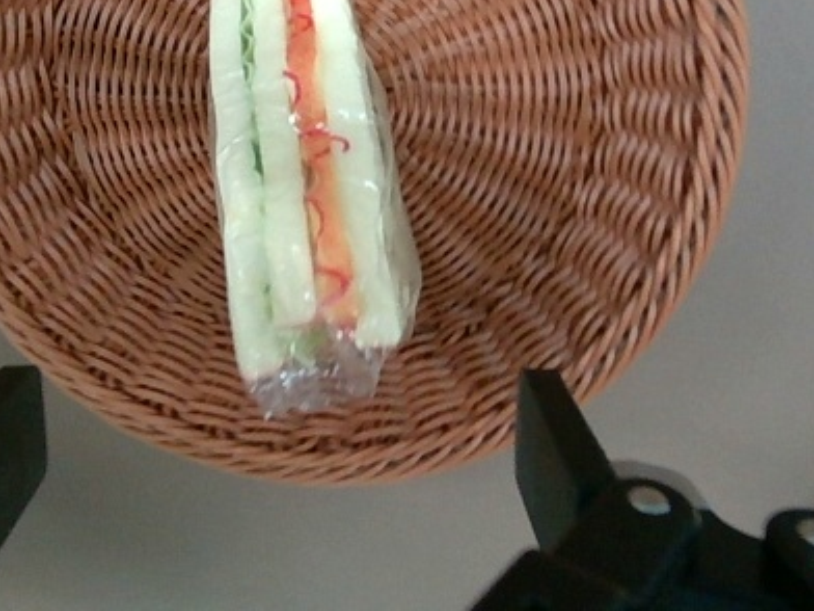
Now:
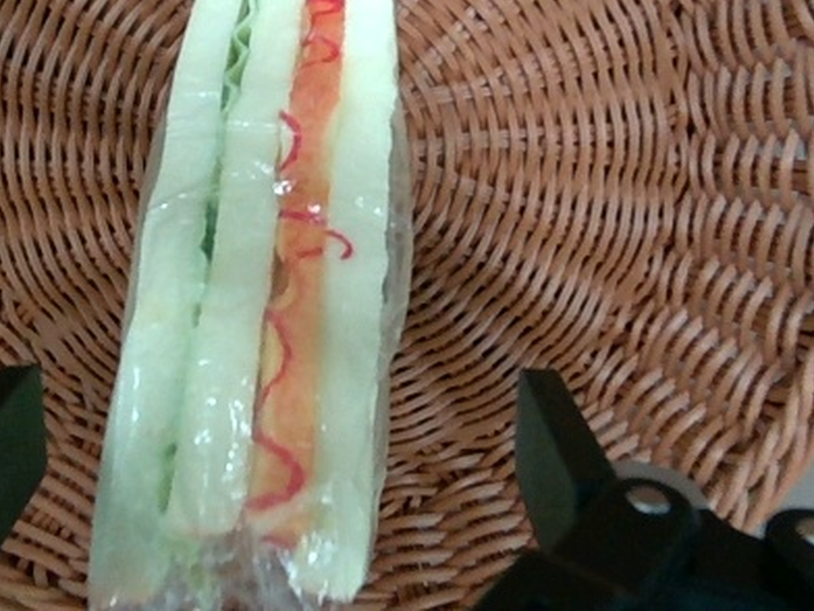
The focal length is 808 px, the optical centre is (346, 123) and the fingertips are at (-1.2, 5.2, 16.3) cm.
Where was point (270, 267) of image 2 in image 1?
[301, 169]
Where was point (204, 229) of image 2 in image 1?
[254, 157]
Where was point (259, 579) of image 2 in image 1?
[335, 344]
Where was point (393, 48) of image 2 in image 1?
[348, 8]
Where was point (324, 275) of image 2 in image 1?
[334, 164]
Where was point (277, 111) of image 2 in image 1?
[281, 71]
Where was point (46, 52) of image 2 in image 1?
[121, 80]
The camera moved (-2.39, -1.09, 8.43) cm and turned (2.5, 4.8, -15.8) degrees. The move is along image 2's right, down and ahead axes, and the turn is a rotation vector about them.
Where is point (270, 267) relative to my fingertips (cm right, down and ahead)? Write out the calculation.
Match in image 1: (301, 169)
Lens distortion: small
With the camera's turn undone = (301, 169) rotated by (-2.5, -4.8, 15.8) degrees = (217, 181)
Shift in y = 181 - 267 = -86 px
Pixels from centre = 181 - 123 = 58 px
Depth = (focal length * move down - pixels from centre * move ahead) / shift = (808 * (-1.09) - 58 * 8.43) / (-86) = (-880.72 - 488.94) / (-86) = -1369.66 / (-86) = 15.9 cm
Right of the camera = (x - centre x) * depth / focal length = (270 - 346) * 15.9 / 808 = -1.5 cm
Down from the camera = (y - centre y) * depth / focal length = (267 - 123) * 15.9 / 808 = 2.8 cm
From the fingertips = (right, down, depth) - fingertips = (-1.5, 2.8, 15.9) - (-1.2, 5.2, 16.3) = (-0.3, -2.4, -0.4) cm
Between the fingers? no
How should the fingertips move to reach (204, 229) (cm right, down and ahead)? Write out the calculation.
Match in image 1: (254, 157)
Lens distortion: small
With the camera's turn undone = (254, 157) rotated by (-2.5, -4.8, 15.8) degrees = (174, 157)
Shift in y = 157 - 229 = -72 px
Pixels from centre = 157 - 123 = 34 px
Depth = (focal length * move down - pixels from centre * move ahead) / shift = (808 * (-1.09) - 34 * 8.43) / (-72) = (-880.72 - 286.62) / (-72) = -1167.34 / (-72) = 16.2 cm
Right of the camera = (x - centre x) * depth / focal length = (204 - 346) * 16.2 / 808 = -2.8 cm
Down from the camera = (y - centre y) * depth / focal length = (229 - 123) * 16.2 / 808 = 2.1 cm
From the fingertips = (right, down, depth) - fingertips = (-2.8, 2.1, 16.2) - (-1.2, 5.2, 16.3) = (-1.6, -3.1, -0.1) cm
Between the fingers? no
